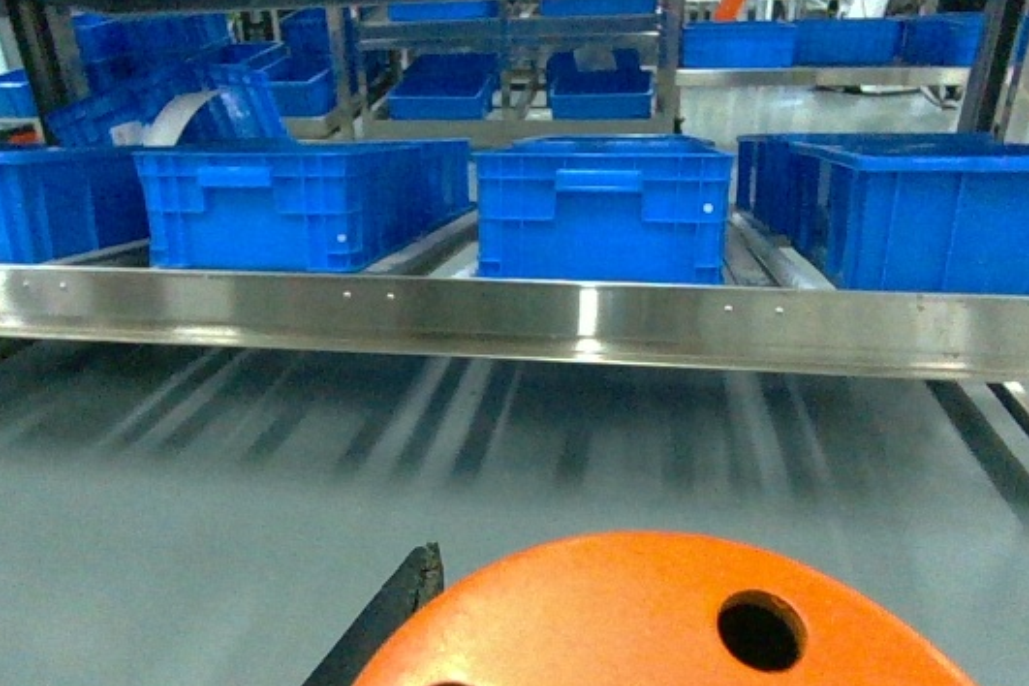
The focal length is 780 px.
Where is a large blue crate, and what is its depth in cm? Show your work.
Position in the image: (1000, 216)
Opposite edges: (949, 154), (949, 291)
Size in pixels = 291 - 154 = 137 px
True size ≈ 15.9 cm
Distance from the camera = focal length × true size / size in pixels = 780 × 15.9 / 137 = 90.5 cm
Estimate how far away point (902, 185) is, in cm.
87.4
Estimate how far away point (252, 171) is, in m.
1.058
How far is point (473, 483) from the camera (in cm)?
125.0
